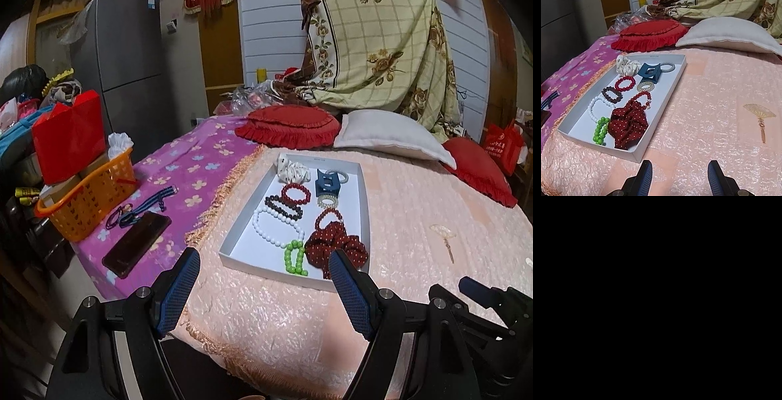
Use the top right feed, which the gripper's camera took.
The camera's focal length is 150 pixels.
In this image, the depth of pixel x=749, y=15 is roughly 78 centimetres.
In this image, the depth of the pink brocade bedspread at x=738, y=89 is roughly 34 centimetres.
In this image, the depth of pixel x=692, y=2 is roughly 93 centimetres.
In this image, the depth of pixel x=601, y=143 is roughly 25 centimetres.
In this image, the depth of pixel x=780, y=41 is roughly 75 centimetres.
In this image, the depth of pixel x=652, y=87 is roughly 37 centimetres.
